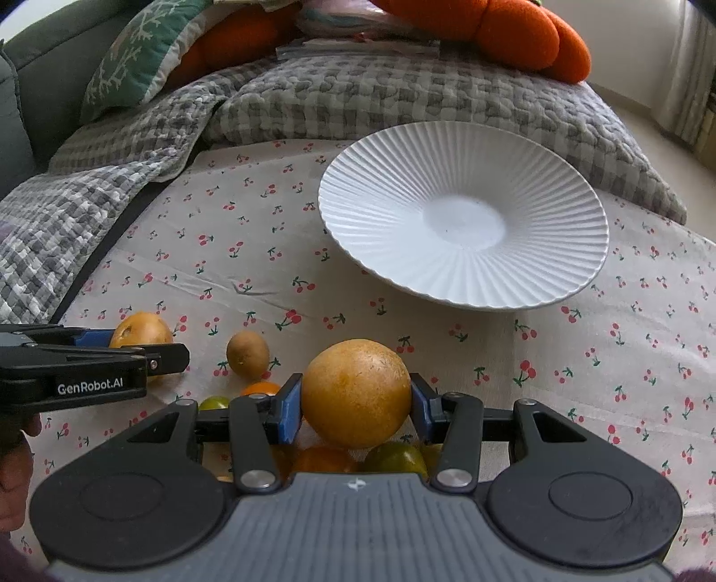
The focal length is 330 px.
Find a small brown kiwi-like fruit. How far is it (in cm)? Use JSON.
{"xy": [247, 350], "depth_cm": 18.5}
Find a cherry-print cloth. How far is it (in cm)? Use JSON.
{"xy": [235, 249], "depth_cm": 26.3}
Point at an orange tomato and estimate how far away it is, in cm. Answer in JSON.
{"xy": [317, 459], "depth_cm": 13.3}
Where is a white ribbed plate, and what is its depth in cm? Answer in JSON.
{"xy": [466, 215], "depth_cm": 25.0}
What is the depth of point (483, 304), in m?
0.16
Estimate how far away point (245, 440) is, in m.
0.07
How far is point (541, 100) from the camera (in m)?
0.27
